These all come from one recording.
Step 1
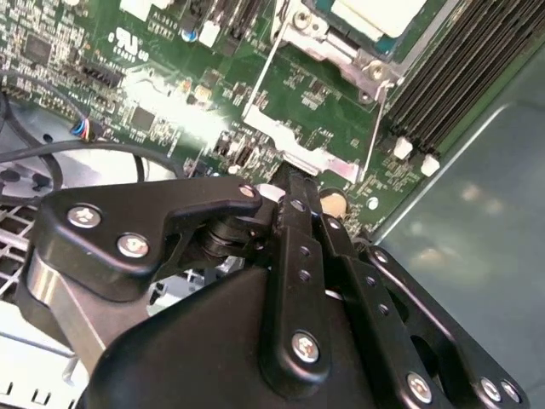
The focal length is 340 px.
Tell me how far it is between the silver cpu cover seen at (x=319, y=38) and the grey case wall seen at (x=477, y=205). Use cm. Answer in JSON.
{"result_cm": 11.4}
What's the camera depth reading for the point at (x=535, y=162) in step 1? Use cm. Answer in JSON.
{"result_cm": 15.0}
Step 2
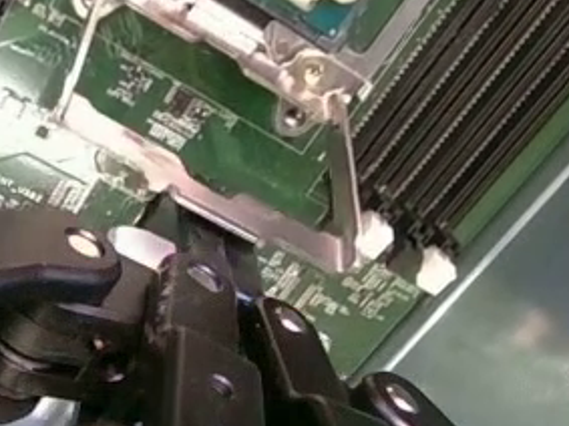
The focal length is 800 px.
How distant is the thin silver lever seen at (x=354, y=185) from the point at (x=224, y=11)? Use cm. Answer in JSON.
{"result_cm": 5.2}
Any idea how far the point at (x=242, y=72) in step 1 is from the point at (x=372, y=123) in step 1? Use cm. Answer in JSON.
{"result_cm": 7.7}
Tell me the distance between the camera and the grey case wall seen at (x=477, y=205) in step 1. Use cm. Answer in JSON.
{"result_cm": 16.7}
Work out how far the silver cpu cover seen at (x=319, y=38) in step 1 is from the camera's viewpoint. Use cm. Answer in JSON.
{"result_cm": 16.4}
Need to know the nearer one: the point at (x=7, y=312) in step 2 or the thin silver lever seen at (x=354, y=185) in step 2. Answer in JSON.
{"result": "point at (x=7, y=312) in step 2"}
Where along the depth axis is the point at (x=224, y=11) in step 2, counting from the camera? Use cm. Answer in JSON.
{"result_cm": 17.9}
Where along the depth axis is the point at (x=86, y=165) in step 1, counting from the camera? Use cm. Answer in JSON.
{"result_cm": 21.5}
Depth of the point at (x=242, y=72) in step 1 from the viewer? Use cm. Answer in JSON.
{"result_cm": 17.6}
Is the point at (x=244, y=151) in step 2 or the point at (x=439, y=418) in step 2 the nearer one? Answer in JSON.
{"result": "point at (x=439, y=418) in step 2"}
